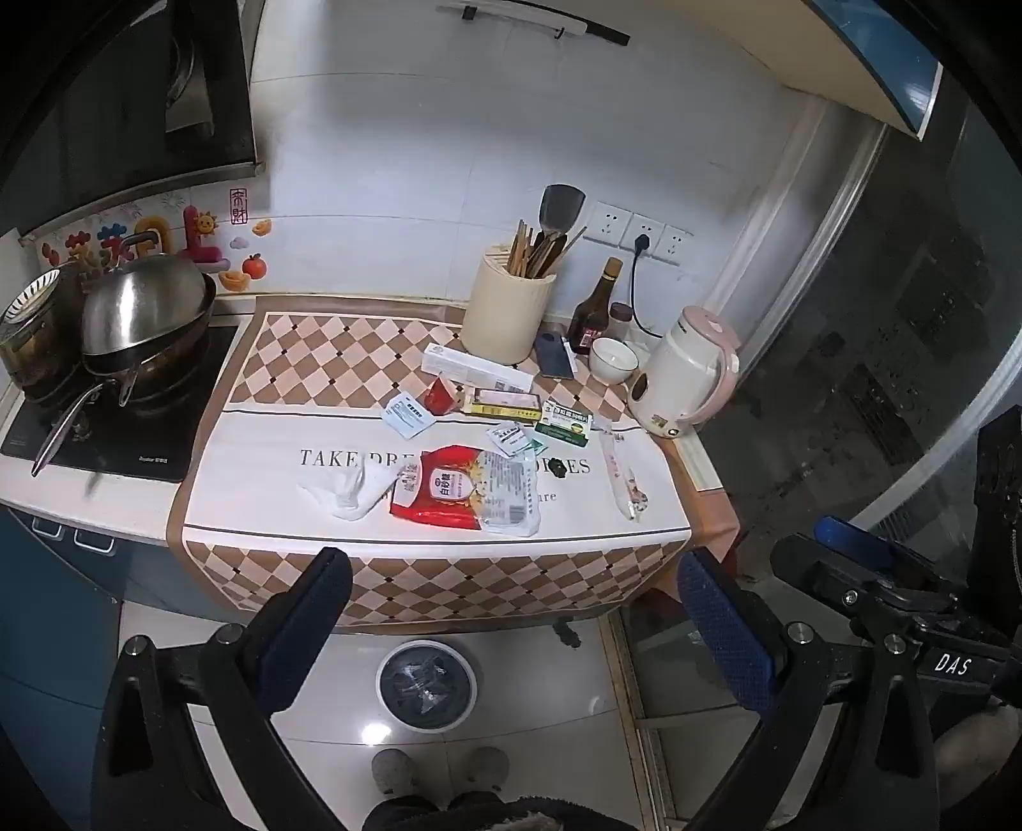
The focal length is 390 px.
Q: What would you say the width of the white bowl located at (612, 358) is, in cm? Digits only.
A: 10.9
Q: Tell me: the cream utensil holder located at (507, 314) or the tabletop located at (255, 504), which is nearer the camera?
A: tabletop
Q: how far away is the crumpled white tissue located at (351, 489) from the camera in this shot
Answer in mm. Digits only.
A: 520
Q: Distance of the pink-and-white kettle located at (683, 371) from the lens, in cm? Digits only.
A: 66.0
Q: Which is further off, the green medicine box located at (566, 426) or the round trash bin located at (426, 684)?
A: round trash bin
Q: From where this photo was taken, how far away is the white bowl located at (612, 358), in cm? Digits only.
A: 83.6
